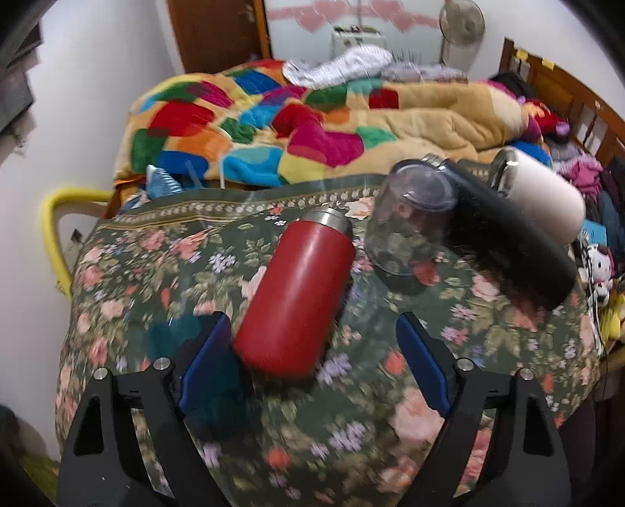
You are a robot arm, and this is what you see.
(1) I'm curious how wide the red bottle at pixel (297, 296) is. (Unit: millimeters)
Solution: 61 mm
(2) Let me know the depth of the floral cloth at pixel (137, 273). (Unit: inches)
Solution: 12.3 in
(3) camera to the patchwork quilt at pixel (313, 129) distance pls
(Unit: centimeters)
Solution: 44.4 cm
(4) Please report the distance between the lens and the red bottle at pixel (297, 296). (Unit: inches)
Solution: 5.9 in
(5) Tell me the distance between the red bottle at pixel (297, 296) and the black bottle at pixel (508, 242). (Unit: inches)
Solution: 7.5 in
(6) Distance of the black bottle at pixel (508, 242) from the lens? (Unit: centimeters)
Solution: 16.4 cm
